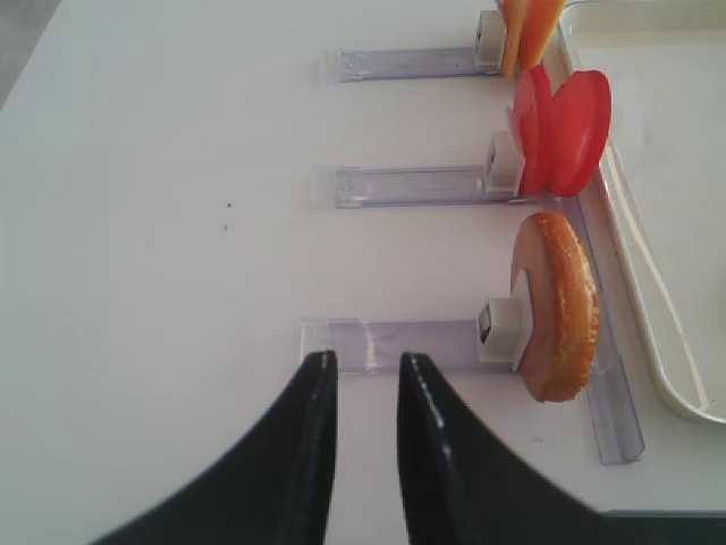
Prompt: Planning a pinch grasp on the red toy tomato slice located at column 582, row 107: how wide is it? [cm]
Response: about 3.0 cm

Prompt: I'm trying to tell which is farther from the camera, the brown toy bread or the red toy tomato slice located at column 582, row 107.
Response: the red toy tomato slice

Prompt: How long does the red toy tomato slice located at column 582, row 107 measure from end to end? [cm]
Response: about 7.4 cm

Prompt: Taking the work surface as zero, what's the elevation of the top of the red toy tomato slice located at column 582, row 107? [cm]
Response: about 8.5 cm

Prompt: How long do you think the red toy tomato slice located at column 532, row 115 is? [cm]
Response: about 7.9 cm

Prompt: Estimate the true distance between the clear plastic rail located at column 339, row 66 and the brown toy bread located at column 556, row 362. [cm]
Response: about 33.4 cm

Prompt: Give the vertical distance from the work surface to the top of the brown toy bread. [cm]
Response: about 10.1 cm

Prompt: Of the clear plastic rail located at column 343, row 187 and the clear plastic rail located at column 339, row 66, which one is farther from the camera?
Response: the clear plastic rail located at column 339, row 66

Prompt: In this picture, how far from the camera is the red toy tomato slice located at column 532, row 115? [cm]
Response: about 34.8 cm

